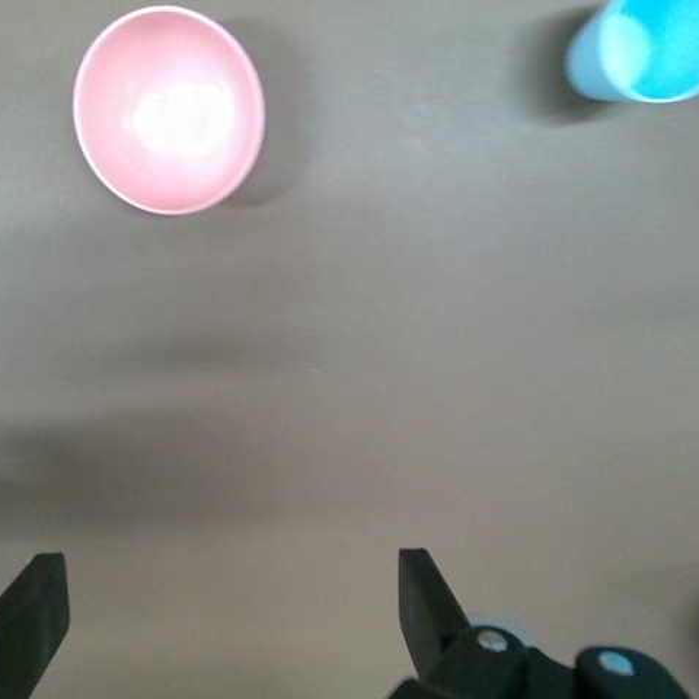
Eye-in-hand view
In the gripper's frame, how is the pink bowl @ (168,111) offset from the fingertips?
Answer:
2.6 in left, 8.3 in up and 11.4 in forward
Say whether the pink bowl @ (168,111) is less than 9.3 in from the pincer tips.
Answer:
Nope
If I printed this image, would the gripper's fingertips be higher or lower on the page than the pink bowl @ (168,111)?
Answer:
Lower
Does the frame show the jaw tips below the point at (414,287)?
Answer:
Yep
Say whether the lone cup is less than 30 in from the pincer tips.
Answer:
Yep
